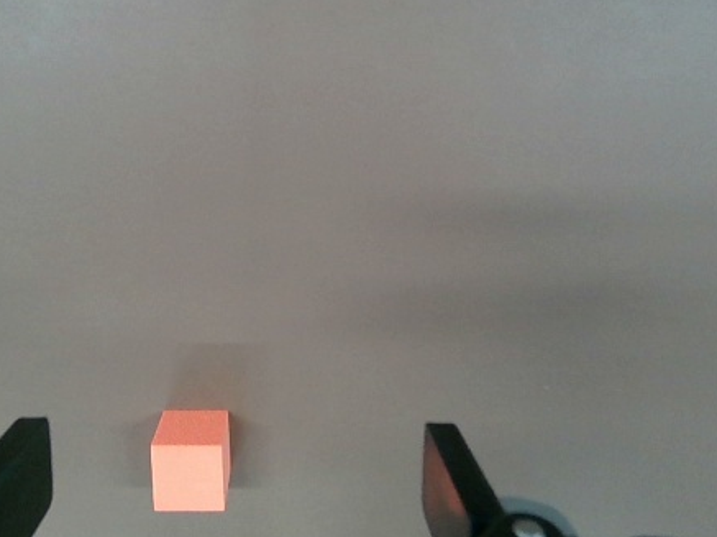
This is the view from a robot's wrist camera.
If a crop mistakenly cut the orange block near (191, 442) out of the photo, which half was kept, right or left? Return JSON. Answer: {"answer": "right"}
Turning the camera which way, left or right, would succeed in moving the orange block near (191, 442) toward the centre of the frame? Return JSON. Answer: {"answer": "left"}
